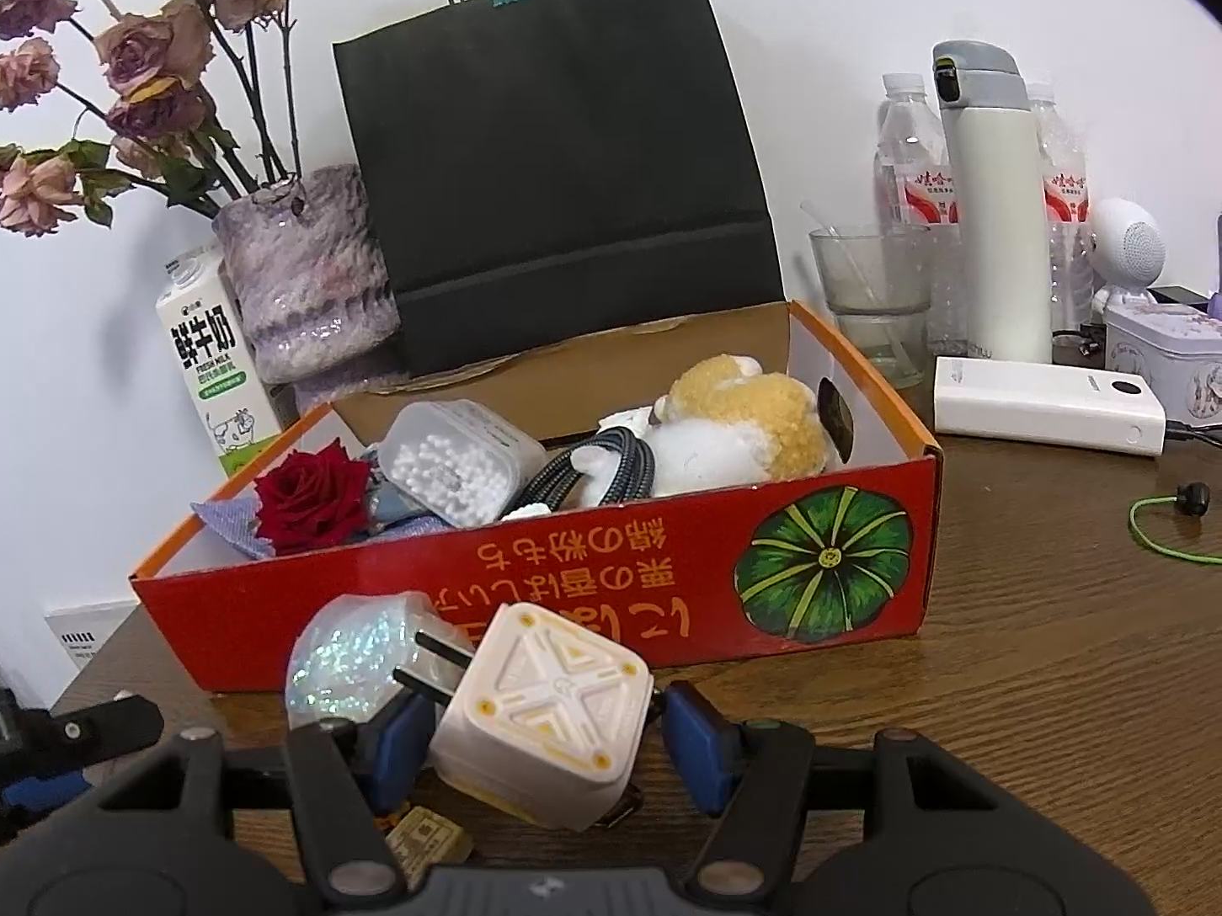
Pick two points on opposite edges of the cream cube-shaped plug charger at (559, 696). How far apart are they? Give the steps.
Real size ≈ 4.3 cm
Edge pixels: (506, 812), (590, 631)
Size in pixels = √((590 − 506)² + (812 − 631)²) = 200 px
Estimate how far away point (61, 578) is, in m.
0.850
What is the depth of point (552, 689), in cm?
12.4
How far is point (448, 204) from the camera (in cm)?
36.7
